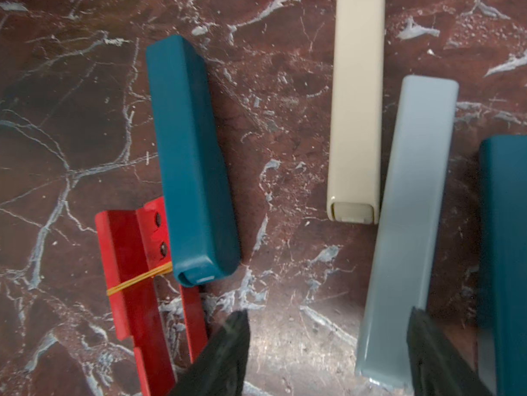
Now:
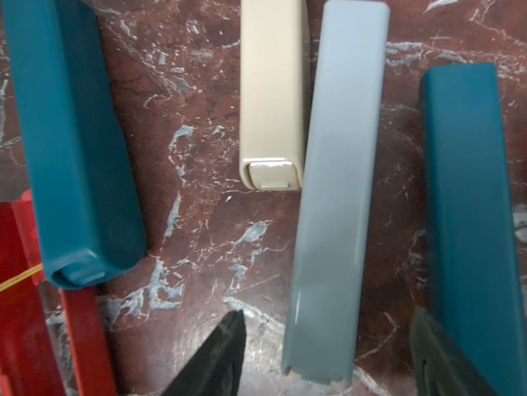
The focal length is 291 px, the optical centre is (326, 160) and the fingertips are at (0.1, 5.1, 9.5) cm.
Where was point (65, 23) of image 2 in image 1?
[191, 76]
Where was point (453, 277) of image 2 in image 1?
[504, 314]
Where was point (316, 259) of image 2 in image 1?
[387, 286]
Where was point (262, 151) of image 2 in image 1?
[348, 195]
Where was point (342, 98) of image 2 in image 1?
[416, 158]
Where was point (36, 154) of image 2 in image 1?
[169, 179]
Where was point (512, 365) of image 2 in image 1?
out of view
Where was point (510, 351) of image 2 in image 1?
out of view
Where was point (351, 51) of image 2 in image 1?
[425, 120]
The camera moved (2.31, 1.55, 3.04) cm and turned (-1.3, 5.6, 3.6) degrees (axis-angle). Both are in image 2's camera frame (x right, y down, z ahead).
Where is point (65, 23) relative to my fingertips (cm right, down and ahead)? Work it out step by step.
In image 1: (191, 76)
Lens distortion: small
With the camera's turn undone = (191, 76) rotated by (1.3, -5.6, -3.6) degrees = (148, 74)
Parallax in x = 148 - 65 = 83 px
Pixels from centre = 148 - 326 = -178 px
Depth = (focal length · move right - pixels from centre · move ahead) / parallax = (291 · 2.31 - (-178) · 3.04) / 83 = (672.21 - (-541.12)) / 83 = 1213.33 / 83 = 14.6 cm
Right of the camera ≈ -13.1 cm
Down from the camera ≈ -6.4 cm
Offset = (right, down, depth) - fingertips = (-13.1, -6.4, 14.6) - (0.1, 5.1, 9.5) = (-13.2, -11.5, 5.1) cm
Between the fingers? no
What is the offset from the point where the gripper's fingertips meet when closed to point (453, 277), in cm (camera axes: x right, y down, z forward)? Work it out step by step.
In image 1: (504, 314)
Lens distortion: small
With the camera's turn undone = (504, 314) rotated by (1.3, -5.6, -3.6) degrees = (474, 288)
Parallax in x = 474 - 453 = 21 px
Pixels from centre = 474 - 326 = 148 px
Depth = (focal length · move right - pixels from centre · move ahead) / parallax = (291 · 2.31 - 148 · 3.04) / 21 = (672.21 - 449.92) / 21 = 222.29 / 21 = 10.6 cm
Right of the camera ≈ 4.6 cm
Down from the camera ≈ 4.0 cm
Offset = (right, down, depth) - fingertips = (4.6, 4.0, 10.6) - (0.1, 5.1, 9.5) = (4.5, -1.1, 1.1) cm
Between the fingers? maybe
